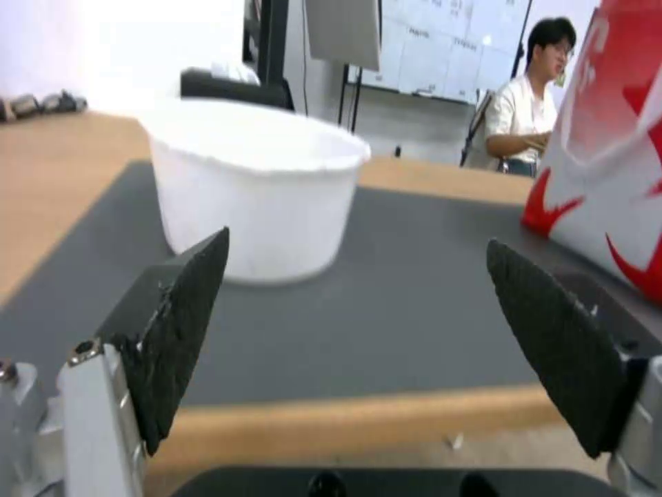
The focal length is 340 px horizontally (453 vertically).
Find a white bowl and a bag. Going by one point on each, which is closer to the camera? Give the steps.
White bowl: pixel (267, 173), depth ≈ 26.6 cm
Bag: pixel (594, 201), depth ≈ 46.7 cm
Compare the depths: 26.6 < 46.7
Closer to the camera: white bowl
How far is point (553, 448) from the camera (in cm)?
129.9
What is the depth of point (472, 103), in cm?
313.6
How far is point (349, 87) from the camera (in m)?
2.936
